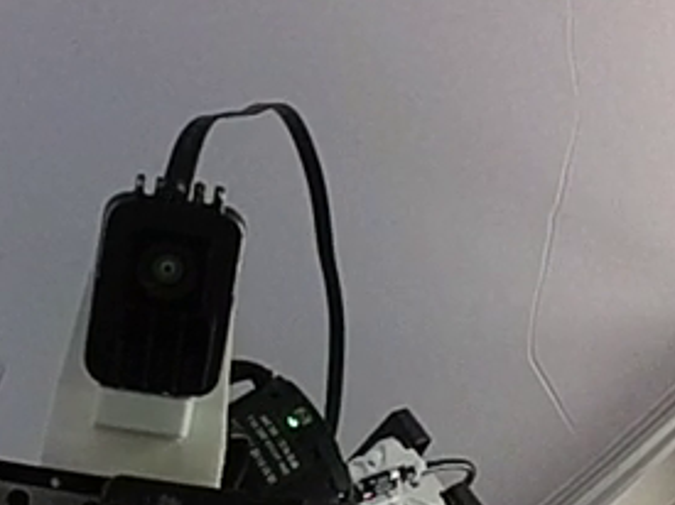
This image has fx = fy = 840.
Are the camera and point 401,64 separated by more than 200 centimetres?
[a] No
[b] Yes
a
From where this photo was taken, how far away is point 607,79?
[a] 31 centimetres
[b] 67 centimetres
b
From the camera's viewpoint, is point 516,489 closer in than point 182,101?
[a] Yes
[b] No
b
How far off is point 425,317 from point 182,101?
[a] 38 centimetres
[b] 26 centimetres
[c] 17 centimetres
[d] 57 centimetres
b
does point 425,317 sit further than 100 centimetres away from the lens
[a] Yes
[b] No
b
Estimate how far from the lens point 435,292 is.
[a] 148 centimetres
[b] 68 centimetres
[c] 14 centimetres
[d] 31 centimetres
b
For the log: distance between point 516,489 and point 595,258?
[a] 68 centimetres
[b] 22 centimetres
[c] 120 centimetres
[d] 38 centimetres
b
What depth does the camera see point 595,258 at?
[a] 105 centimetres
[b] 155 centimetres
[c] 71 centimetres
[d] 48 centimetres
c
